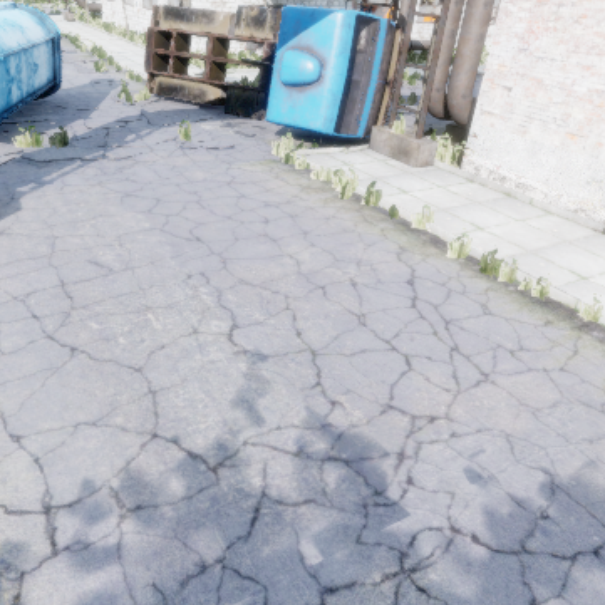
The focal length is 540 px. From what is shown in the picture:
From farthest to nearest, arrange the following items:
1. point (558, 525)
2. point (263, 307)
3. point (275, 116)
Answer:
point (275, 116), point (263, 307), point (558, 525)

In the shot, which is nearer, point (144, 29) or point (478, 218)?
point (478, 218)

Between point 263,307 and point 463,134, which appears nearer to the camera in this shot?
point 263,307

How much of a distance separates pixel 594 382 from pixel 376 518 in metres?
3.43

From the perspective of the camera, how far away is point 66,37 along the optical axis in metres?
30.7

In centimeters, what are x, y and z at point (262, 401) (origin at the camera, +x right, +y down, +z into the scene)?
(-45, 101, 562)

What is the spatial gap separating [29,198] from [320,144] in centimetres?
738

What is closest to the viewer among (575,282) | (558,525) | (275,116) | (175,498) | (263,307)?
(175,498)

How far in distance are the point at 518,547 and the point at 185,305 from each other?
4.44 meters

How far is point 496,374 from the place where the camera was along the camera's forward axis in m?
6.49

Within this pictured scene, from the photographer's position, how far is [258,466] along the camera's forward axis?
193 inches

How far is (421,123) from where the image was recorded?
12987 millimetres

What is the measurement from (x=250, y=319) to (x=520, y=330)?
138 inches

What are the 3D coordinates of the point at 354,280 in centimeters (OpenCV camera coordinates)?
(72, -35, 804)

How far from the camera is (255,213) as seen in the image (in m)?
9.84

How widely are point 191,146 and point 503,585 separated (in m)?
11.3

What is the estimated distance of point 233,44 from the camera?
27.7 m

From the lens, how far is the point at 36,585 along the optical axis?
3.74 m

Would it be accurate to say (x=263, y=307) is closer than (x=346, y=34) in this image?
Yes

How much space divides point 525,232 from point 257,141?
282 inches

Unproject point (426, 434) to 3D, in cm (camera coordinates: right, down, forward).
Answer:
(117, 127, 552)

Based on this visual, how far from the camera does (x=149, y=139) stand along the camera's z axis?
43.6 ft

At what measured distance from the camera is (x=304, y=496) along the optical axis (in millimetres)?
4697
